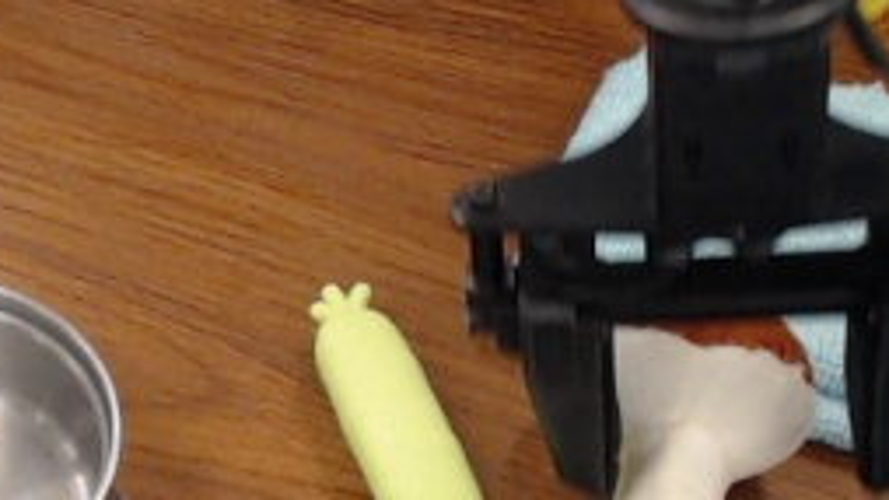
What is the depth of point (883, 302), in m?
0.393
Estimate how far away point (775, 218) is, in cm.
38.2
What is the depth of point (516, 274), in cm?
41.0
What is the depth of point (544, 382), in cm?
40.7
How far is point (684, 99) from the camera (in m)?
0.368
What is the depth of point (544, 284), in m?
0.400
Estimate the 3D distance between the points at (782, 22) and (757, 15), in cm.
0.5
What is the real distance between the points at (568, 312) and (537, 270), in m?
0.011
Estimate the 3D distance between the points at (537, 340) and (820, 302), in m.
0.054
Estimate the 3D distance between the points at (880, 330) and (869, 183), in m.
0.031
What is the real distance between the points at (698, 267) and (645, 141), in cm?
2.6
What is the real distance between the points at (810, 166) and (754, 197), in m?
0.011
